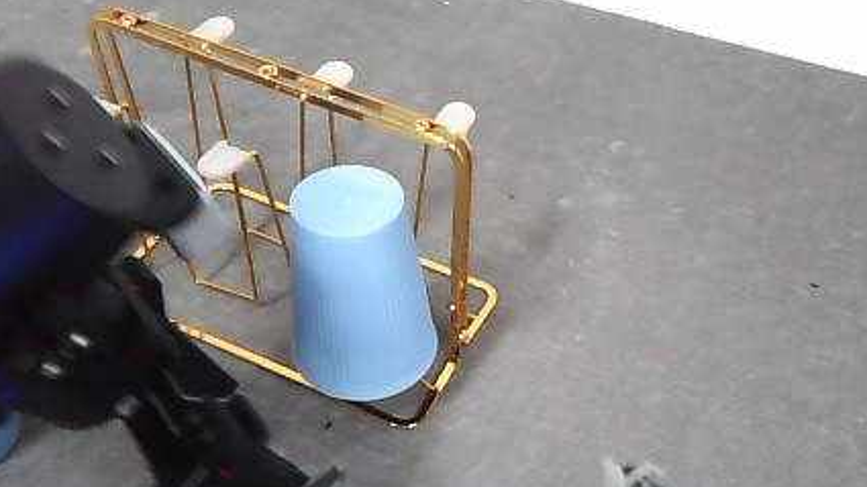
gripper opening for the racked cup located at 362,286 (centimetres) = 6.8
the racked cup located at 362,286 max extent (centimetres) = 12.7
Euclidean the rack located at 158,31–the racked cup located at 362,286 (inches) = 7.8
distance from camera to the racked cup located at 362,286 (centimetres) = 44.5
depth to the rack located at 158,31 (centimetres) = 50.9
